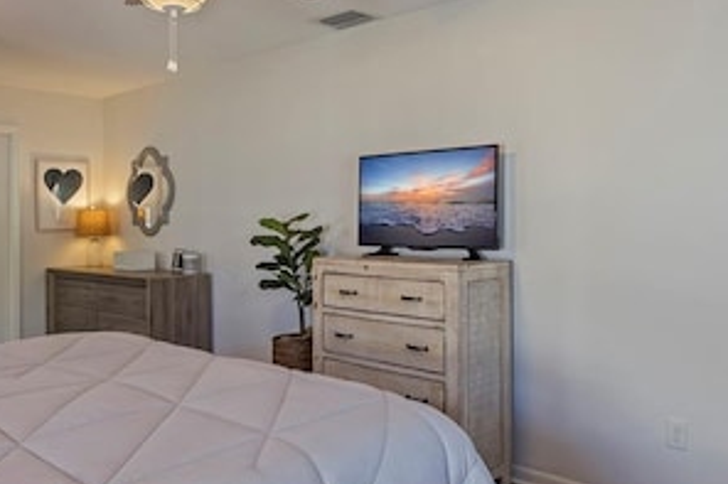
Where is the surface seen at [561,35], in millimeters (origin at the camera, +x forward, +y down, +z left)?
(3135, -949, -899)

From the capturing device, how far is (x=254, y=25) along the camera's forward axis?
3.92m

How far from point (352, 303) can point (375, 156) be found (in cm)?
89

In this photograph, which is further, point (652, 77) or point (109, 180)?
point (109, 180)

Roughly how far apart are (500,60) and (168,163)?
292 centimetres

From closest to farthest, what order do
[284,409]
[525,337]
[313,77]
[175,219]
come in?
[284,409]
[525,337]
[313,77]
[175,219]

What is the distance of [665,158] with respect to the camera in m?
2.86

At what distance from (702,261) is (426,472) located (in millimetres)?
1706

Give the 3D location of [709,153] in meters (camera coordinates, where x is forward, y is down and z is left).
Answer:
(2.74, -0.35, -1.36)

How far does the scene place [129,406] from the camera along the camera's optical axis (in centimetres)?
170

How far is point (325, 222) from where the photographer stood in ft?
13.7

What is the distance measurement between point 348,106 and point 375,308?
1341 mm

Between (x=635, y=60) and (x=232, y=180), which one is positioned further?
(x=232, y=180)

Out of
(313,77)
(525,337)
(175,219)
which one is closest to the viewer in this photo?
(525,337)

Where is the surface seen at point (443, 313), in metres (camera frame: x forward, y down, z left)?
(3.04, 0.31, -0.35)

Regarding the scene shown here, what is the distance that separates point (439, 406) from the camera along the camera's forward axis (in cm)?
305

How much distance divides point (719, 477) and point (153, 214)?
4175mm

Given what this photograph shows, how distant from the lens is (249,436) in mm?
1534

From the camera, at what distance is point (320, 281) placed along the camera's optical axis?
358 centimetres

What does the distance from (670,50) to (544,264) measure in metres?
1.06

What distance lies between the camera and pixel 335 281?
3.50 metres

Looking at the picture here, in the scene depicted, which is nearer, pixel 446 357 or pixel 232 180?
pixel 446 357

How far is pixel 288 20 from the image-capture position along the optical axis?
12.5ft
